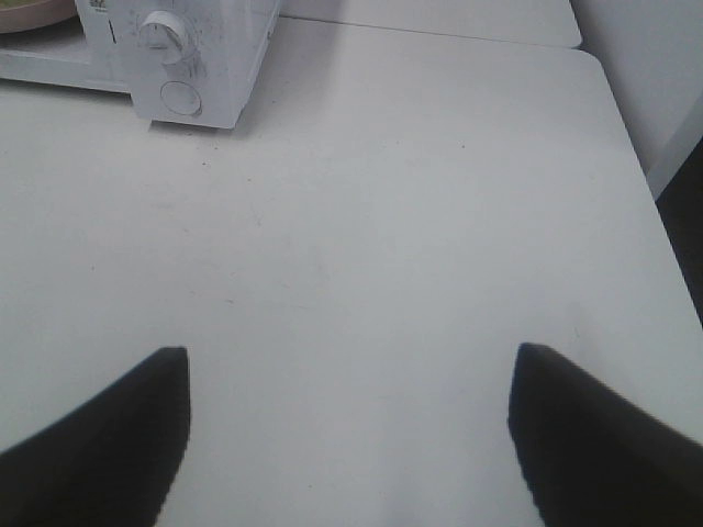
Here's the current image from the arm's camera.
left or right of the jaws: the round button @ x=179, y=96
left

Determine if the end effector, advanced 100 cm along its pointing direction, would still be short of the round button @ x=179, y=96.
no

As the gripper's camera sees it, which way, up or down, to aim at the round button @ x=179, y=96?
up

